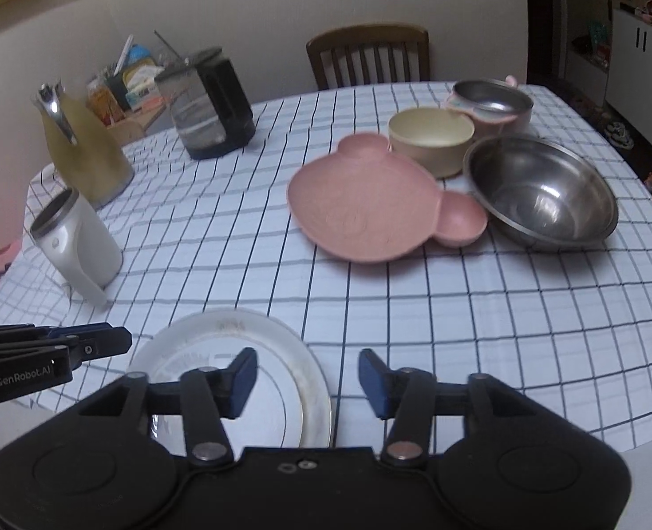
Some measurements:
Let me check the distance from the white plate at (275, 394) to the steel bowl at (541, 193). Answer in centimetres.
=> roughly 38.9 cm
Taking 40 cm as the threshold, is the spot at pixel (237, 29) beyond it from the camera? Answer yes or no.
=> yes
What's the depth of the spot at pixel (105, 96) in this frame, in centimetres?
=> roughly 69.2 cm
